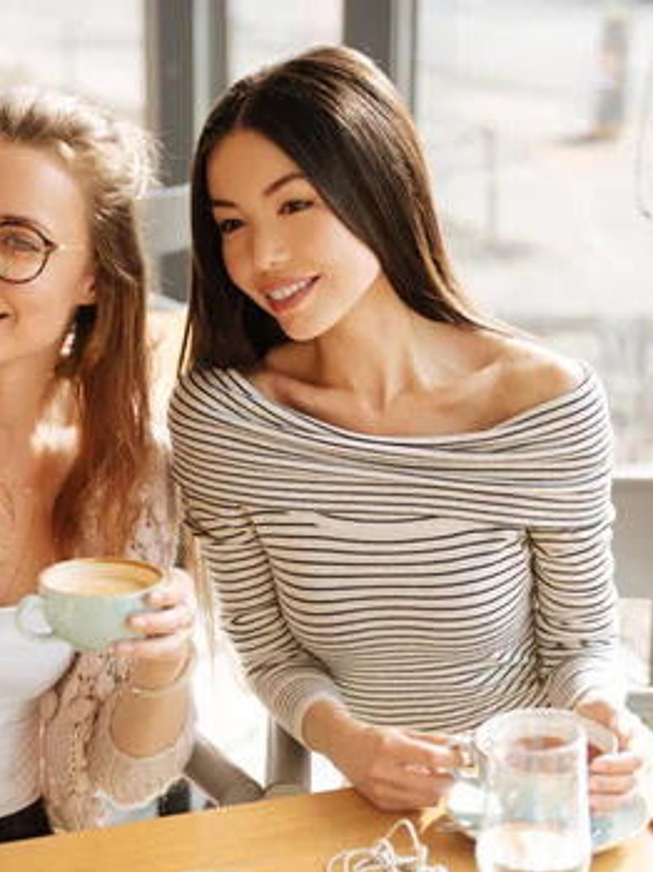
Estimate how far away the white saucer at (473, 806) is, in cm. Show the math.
Edges: (445, 810), (647, 825)
Real size: about 16.7 cm
Size in pixels = sqrt((647 - 445)^2 + (825 - 810)^2) = 203 px
Focal length: about 1720 px
Distance = focal length * real size / size in pixels = 1720 * 16.7 / 203 = 141.5 cm
